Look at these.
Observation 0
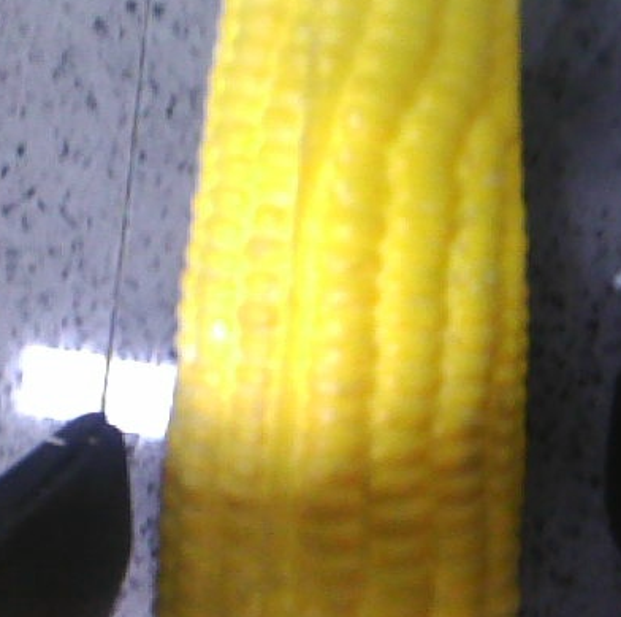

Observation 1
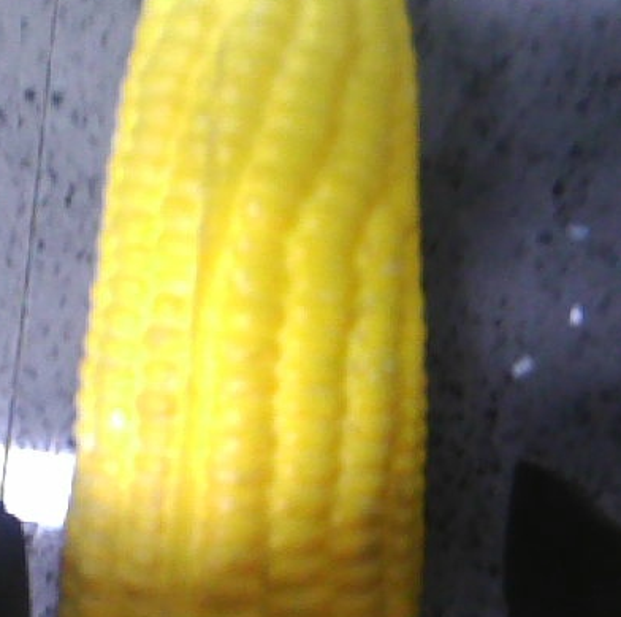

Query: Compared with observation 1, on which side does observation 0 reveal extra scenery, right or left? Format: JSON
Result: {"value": "left"}
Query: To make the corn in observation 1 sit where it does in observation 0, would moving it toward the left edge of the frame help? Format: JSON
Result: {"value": "no"}
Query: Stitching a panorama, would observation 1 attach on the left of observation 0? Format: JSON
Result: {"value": "no"}
